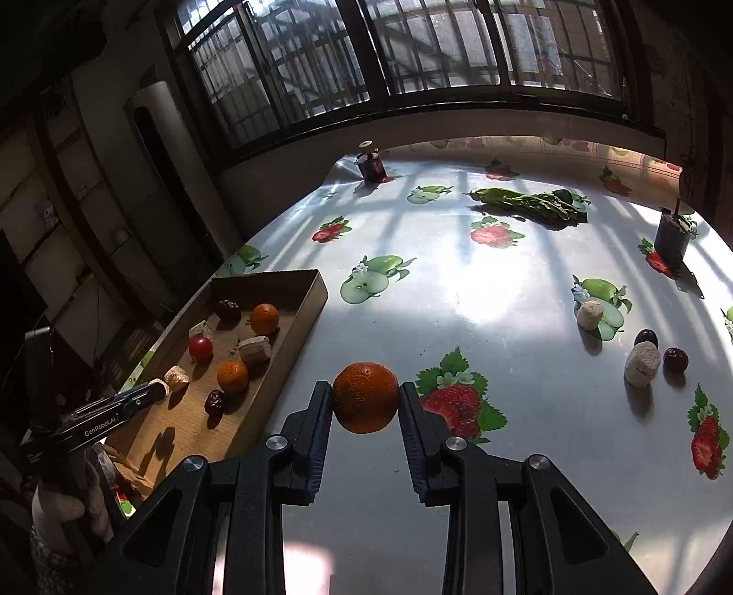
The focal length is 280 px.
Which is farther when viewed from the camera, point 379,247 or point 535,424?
point 379,247

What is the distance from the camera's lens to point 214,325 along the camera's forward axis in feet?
1.18

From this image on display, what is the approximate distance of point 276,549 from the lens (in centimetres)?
4.3

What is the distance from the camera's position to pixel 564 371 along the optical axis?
182 mm

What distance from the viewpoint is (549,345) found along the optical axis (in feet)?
0.67

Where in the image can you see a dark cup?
[672,235]

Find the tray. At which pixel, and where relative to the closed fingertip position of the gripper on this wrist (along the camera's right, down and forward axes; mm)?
[316,293], offset (-51, -61, 175)

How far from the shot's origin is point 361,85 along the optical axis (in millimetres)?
1076

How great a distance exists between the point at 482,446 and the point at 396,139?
1.31 meters

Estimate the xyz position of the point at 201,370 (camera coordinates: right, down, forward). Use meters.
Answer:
(-0.196, 0.066, 0.299)

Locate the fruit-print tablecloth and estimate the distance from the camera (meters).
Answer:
(482,293), 0.268 meters

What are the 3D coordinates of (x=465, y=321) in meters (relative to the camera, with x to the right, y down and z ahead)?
(0.096, 0.005, 0.250)

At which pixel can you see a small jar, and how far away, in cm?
[371, 164], 58.3 cm

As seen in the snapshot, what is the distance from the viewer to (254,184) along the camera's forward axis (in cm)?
163.7

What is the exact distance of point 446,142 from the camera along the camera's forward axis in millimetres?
543

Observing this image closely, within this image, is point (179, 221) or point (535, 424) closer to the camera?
point (535, 424)

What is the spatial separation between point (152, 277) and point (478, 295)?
6.856 ft

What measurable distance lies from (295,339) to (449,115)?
1.17m

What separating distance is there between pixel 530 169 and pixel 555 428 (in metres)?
0.53

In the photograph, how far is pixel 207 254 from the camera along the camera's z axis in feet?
5.89

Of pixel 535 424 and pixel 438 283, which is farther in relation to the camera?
pixel 438 283
